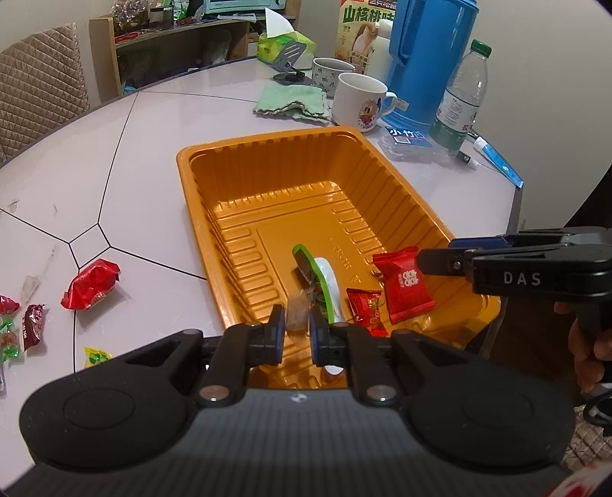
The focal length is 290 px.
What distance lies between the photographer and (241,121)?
43.6cm

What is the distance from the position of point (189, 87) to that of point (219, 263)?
501mm

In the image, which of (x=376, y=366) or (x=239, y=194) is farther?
(x=239, y=194)

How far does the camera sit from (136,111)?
435 millimetres

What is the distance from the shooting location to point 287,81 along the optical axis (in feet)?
1.858

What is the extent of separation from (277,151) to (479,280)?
244 mm

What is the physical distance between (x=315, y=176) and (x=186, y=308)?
0.711 feet

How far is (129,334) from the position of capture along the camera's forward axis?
211mm

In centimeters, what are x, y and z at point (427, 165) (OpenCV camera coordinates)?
(21.5, -12.8, 43.3)

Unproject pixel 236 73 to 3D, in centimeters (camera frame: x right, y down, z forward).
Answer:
(-14.7, -39.8, 57.8)

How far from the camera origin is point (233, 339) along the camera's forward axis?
8.9 cm

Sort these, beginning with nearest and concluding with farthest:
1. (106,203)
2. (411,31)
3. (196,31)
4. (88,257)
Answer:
(88,257), (106,203), (411,31), (196,31)

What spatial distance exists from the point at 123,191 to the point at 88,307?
0.171m

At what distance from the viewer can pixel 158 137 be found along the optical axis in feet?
1.268

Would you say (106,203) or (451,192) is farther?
(451,192)

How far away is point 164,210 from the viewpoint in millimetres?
300

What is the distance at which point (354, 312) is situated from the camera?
0.243 m

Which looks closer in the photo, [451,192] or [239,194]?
[239,194]

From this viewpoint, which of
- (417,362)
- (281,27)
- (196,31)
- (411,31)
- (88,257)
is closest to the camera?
(417,362)

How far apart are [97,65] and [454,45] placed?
133.7cm

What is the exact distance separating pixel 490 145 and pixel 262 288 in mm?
575

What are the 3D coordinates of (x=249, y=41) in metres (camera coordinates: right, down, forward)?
(-0.219, -0.892, 1.029)

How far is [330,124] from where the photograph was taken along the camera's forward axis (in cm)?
46.4
